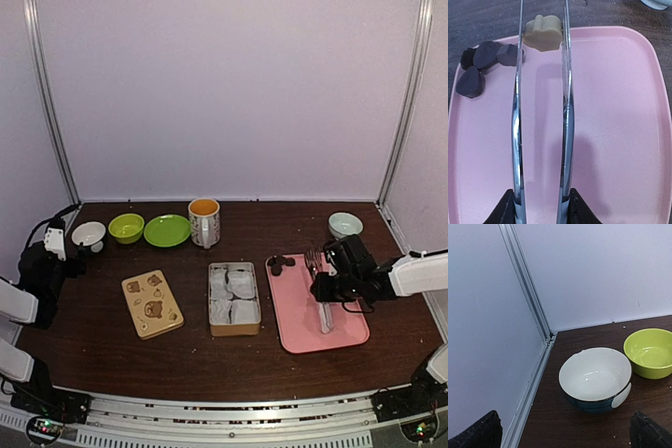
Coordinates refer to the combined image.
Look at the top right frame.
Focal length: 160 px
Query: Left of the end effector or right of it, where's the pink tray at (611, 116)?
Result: The answer is right.
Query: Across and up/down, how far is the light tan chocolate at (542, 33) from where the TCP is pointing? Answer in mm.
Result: Jog 1 millimeter to the right and 95 millimeters up.
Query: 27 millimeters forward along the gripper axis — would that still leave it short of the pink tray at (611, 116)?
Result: yes
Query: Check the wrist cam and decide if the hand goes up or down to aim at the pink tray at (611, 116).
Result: Direction: up.
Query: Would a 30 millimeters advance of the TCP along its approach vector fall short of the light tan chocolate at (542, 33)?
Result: yes
